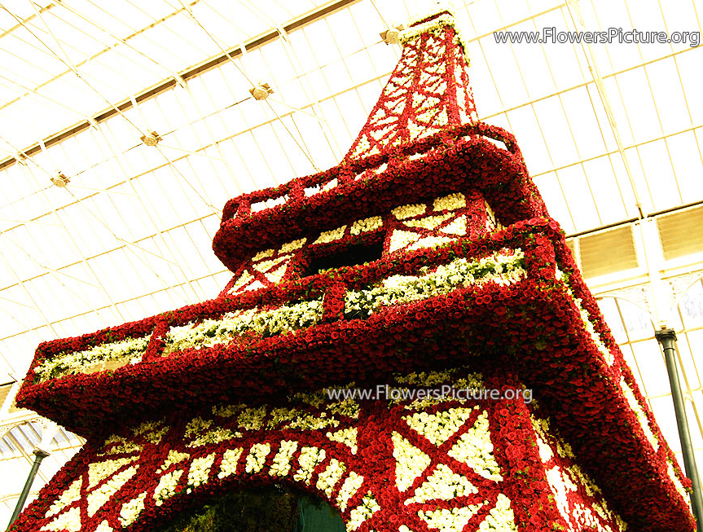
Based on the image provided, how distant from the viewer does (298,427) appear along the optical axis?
9867 millimetres

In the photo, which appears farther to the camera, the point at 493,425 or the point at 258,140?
the point at 258,140

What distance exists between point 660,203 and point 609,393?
22.4 meters

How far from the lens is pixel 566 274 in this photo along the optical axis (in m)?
9.19

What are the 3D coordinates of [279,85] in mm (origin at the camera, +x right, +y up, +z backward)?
(-3479, 8736, -29307)

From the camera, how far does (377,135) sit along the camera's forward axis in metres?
17.7

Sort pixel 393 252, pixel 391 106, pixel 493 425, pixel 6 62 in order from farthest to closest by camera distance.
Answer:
pixel 6 62 > pixel 391 106 > pixel 393 252 > pixel 493 425

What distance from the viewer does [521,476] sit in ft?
25.8

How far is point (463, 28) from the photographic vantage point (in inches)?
1074

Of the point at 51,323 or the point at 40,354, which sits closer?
the point at 40,354

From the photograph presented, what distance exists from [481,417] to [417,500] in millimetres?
1514

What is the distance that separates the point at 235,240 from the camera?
15.0 m

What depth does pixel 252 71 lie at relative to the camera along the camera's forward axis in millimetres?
28572

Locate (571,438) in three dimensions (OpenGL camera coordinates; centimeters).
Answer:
(368, -289, -1011)

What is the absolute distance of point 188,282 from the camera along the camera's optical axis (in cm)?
3476

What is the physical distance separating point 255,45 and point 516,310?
22.9m

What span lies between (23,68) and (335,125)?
1429cm

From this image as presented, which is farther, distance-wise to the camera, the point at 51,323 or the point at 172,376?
the point at 51,323

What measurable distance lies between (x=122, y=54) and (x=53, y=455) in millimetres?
29299

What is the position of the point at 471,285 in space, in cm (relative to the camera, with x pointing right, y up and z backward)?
(173, -28, -873)

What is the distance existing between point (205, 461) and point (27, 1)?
73.5 ft

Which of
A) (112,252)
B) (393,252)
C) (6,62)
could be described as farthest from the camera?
(112,252)

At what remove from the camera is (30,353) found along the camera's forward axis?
3981cm
